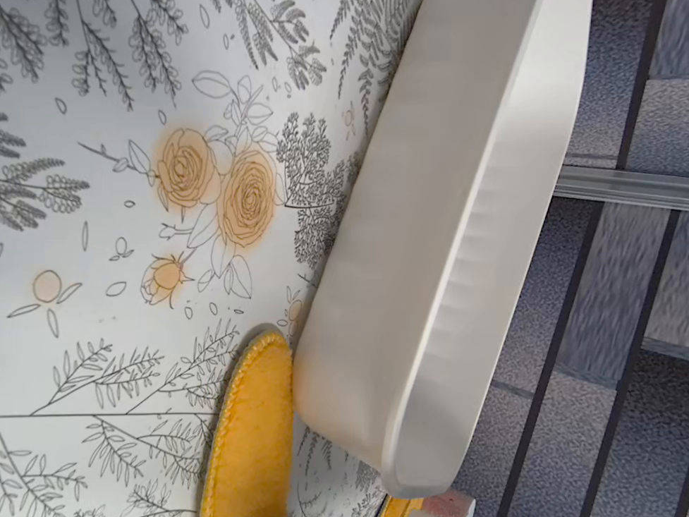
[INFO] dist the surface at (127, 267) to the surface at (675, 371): 32 in
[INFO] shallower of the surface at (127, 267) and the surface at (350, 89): The surface at (127, 267)
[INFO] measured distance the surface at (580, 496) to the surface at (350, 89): 28 in
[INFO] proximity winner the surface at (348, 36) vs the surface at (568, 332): The surface at (348, 36)
